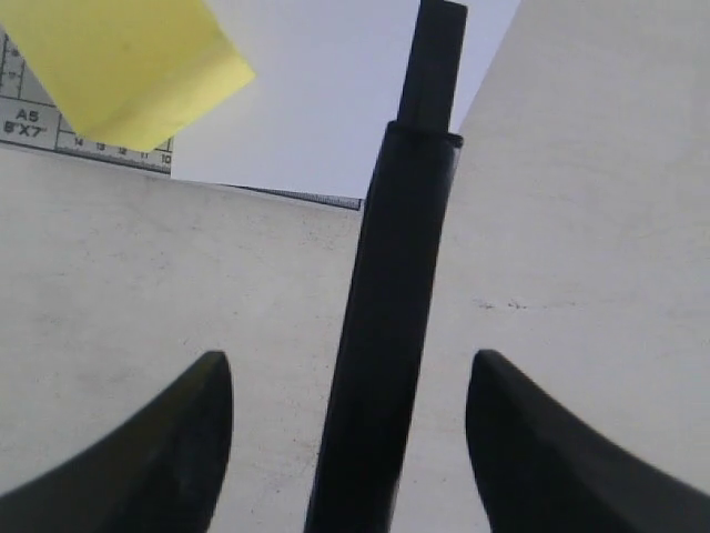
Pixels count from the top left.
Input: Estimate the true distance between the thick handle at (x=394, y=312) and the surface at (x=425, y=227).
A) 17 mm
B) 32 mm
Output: A) 17 mm
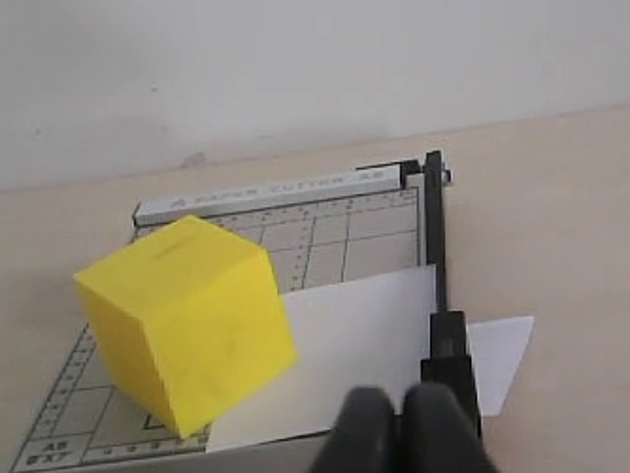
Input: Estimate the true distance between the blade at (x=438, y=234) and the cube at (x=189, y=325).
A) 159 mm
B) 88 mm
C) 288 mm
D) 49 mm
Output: A) 159 mm
